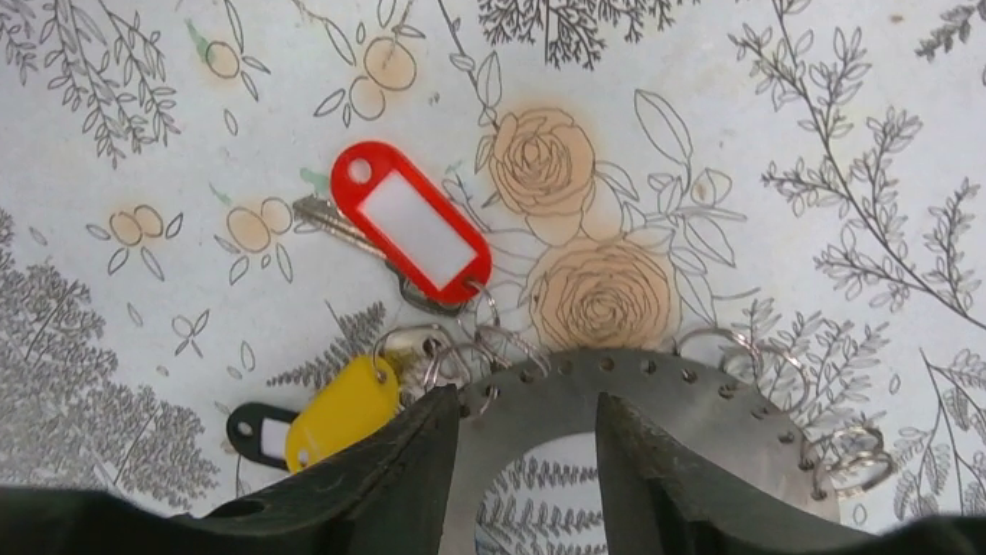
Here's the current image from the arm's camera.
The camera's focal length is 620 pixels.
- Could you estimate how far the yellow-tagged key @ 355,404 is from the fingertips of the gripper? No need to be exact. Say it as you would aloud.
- six centimetres
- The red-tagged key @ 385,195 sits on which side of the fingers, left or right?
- left
